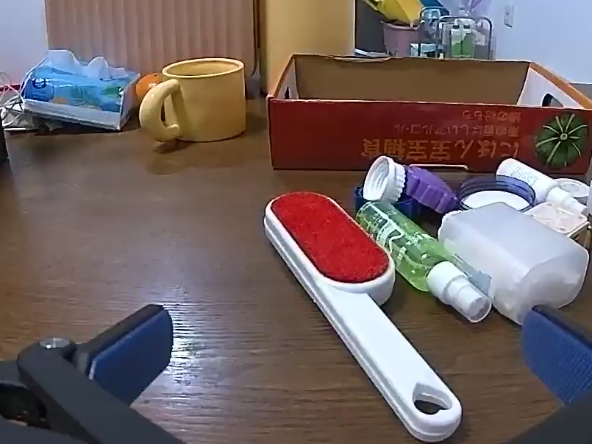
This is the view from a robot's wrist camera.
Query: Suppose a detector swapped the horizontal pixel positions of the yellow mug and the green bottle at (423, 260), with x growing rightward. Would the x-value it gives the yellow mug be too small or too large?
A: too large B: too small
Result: A: too large
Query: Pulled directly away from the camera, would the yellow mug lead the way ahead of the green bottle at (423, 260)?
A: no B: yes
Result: B: yes
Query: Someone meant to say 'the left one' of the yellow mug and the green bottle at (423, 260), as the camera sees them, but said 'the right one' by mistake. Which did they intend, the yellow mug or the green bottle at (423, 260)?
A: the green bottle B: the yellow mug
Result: B: the yellow mug
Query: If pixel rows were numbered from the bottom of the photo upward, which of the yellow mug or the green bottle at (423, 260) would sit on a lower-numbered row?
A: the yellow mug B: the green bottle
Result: B: the green bottle
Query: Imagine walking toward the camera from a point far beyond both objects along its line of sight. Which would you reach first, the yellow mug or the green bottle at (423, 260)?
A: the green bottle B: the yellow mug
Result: B: the yellow mug
